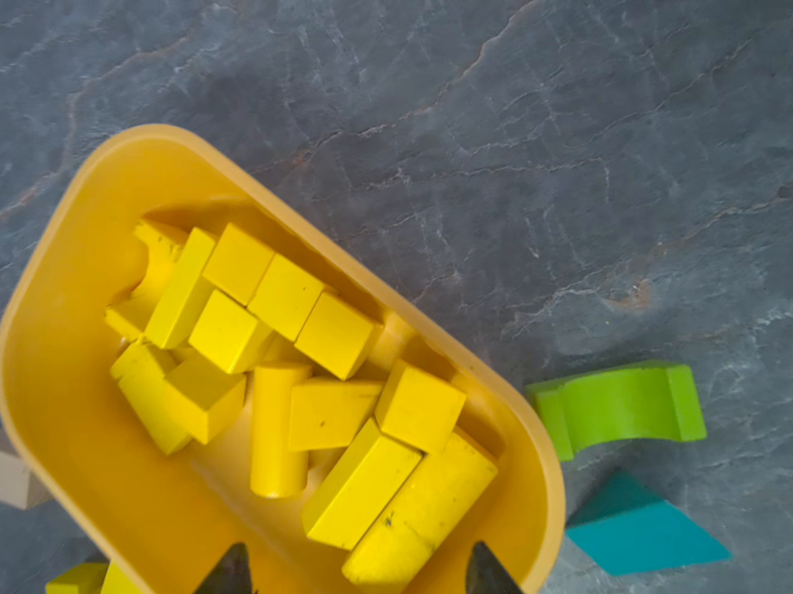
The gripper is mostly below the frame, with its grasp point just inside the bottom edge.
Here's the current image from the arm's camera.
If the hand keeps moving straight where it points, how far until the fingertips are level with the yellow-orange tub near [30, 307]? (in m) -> Approximately 0.12 m.
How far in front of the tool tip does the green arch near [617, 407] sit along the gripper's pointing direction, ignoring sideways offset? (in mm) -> 83 mm more.
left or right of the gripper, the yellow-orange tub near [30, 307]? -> The answer is left.
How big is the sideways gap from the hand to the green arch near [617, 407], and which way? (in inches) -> 5 in to the right, roughly.
